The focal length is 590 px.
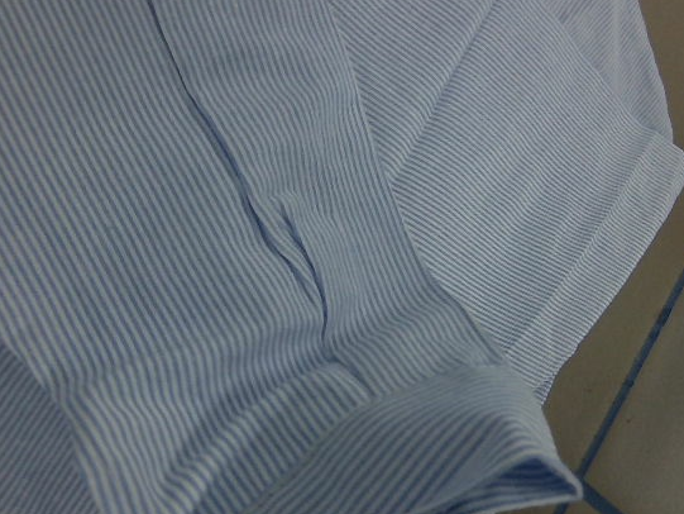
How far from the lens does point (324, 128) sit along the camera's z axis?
0.240 m

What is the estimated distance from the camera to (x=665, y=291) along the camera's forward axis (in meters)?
0.398

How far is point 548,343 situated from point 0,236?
10.38 inches

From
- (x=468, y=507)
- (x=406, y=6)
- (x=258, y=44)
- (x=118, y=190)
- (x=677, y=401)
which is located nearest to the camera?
(x=468, y=507)

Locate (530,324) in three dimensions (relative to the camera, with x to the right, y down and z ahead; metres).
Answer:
(0.102, 0.037, 0.314)

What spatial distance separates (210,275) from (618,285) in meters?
0.249

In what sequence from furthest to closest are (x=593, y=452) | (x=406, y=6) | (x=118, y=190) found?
(x=593, y=452) > (x=406, y=6) > (x=118, y=190)

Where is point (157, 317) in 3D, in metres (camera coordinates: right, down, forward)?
(-0.065, 0.021, 0.209)

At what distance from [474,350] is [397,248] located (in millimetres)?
57

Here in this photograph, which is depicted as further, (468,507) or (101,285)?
(101,285)

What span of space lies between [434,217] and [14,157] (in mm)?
171

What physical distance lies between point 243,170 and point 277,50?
0.048m

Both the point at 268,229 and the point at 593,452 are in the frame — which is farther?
the point at 593,452

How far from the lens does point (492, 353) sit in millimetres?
261

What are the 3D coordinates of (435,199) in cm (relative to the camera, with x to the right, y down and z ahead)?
(4.4, -2.7, 27.5)

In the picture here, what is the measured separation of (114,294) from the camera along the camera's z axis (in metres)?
0.202

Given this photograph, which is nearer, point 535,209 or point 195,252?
point 195,252

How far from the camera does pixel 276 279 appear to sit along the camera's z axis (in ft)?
0.756

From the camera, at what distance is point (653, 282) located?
38.8 centimetres

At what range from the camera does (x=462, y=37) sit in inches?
10.68

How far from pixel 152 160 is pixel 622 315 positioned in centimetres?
30.8

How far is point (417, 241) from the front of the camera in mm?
271

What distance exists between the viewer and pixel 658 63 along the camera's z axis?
1.181ft
